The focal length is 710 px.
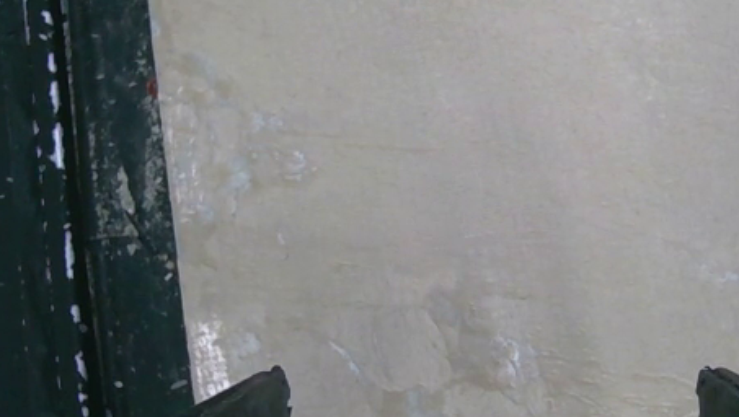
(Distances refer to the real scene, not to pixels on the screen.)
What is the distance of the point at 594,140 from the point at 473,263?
75 mm

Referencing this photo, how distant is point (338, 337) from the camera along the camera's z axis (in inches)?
11.69

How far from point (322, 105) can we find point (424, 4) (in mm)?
64

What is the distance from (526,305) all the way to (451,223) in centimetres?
4.7

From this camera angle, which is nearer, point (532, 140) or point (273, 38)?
point (532, 140)

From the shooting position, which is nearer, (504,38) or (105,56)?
(504,38)

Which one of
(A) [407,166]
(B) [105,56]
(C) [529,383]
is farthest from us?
(B) [105,56]

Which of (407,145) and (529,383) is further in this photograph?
(407,145)

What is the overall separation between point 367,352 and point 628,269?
0.376 ft

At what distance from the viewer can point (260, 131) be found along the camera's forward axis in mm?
315

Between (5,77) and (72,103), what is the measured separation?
2.8cm

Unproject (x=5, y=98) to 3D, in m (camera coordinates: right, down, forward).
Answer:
(-0.148, -0.046, 0.325)

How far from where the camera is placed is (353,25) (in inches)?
12.53

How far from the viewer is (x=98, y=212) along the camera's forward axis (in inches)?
12.58

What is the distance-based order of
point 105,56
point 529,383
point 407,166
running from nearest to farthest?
point 529,383 → point 407,166 → point 105,56

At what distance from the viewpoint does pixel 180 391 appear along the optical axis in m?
0.30

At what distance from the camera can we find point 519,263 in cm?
29.3

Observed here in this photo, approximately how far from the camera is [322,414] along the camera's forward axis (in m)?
0.29

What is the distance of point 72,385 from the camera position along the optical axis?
0.30 m

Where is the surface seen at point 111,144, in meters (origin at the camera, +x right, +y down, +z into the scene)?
(-0.107, -0.027, 0.325)

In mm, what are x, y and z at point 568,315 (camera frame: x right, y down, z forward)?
(83, 45, 287)

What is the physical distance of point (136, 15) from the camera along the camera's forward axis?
1.091 feet

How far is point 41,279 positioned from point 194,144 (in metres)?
0.08
